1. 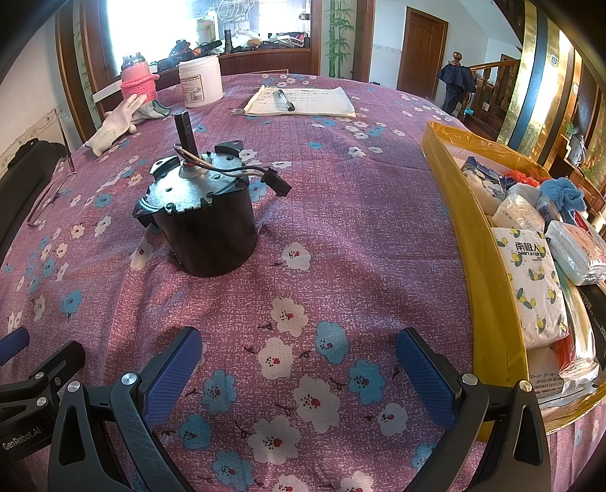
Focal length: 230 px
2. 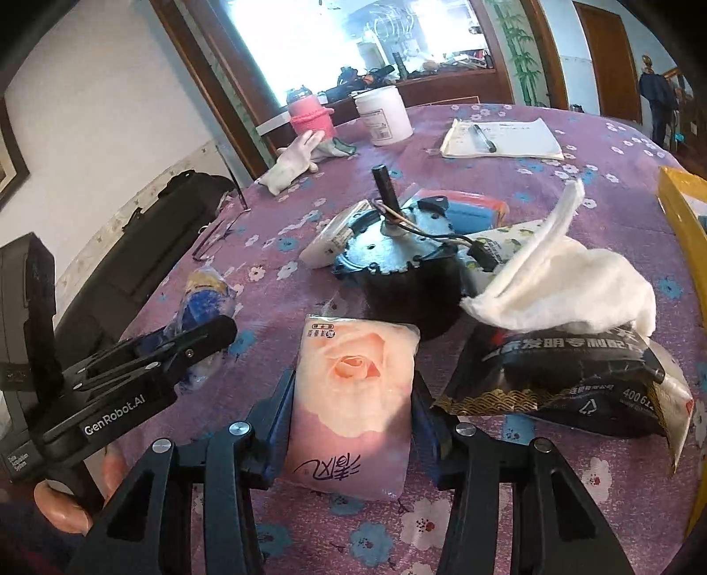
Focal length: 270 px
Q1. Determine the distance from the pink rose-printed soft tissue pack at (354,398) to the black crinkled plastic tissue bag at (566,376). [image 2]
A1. Approx. 8.0 centimetres

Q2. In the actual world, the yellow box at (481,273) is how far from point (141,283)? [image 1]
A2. Approx. 21.6 centimetres

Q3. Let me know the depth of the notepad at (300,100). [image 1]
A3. Approx. 33.5 centimetres

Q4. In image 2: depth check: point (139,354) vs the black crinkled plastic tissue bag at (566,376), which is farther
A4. Point (139,354)

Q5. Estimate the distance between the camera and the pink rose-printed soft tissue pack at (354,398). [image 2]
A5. Approx. 10.0 centimetres

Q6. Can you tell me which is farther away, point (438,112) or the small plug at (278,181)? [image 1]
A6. Point (438,112)

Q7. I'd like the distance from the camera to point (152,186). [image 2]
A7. Approx. 112.3 centimetres

